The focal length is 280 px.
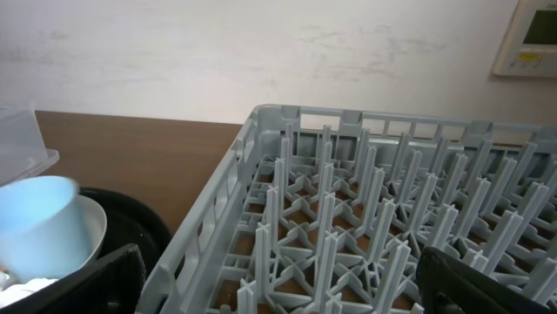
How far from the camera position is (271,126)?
458mm

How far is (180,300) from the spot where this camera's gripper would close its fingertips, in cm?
13.7

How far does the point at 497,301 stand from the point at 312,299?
0.210 m

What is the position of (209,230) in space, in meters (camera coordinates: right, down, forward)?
(-0.059, 0.066, 0.250)

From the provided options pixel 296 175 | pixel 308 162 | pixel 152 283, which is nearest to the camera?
pixel 152 283

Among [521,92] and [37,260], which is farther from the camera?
[521,92]

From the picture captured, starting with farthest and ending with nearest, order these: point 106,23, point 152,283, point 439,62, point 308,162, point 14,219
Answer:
point 106,23, point 439,62, point 308,162, point 14,219, point 152,283

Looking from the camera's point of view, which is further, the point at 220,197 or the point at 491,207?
the point at 491,207

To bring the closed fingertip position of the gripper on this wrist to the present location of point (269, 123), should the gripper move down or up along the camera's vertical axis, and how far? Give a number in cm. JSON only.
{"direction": "up", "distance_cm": 8.7}

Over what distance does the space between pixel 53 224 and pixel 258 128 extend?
284mm

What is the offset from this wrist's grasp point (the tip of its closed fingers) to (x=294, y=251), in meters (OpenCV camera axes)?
(0.020, 0.065, 0.201)

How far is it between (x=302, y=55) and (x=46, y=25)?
0.535m

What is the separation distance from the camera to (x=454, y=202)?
377 mm

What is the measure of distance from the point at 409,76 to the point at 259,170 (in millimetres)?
347

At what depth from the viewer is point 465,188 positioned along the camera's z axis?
15.66 inches

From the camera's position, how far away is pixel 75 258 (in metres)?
0.234

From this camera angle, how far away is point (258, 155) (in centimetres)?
44.9

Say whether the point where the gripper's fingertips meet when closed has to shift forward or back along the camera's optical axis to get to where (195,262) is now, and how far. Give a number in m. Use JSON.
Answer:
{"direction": "forward", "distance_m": 0.125}

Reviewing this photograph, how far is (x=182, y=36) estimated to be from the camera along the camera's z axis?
0.559 metres

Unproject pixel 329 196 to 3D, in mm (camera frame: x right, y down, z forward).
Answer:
(51, 38, 270)

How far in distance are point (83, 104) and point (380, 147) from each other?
26.02 inches

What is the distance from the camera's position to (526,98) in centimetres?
53.5

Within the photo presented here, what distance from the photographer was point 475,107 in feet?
1.817

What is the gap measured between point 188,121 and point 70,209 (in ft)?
1.412

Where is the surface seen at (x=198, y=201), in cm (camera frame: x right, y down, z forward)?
(-6.4, 3.7, 23.3)

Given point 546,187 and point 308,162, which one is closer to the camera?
point 546,187

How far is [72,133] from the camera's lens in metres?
0.574
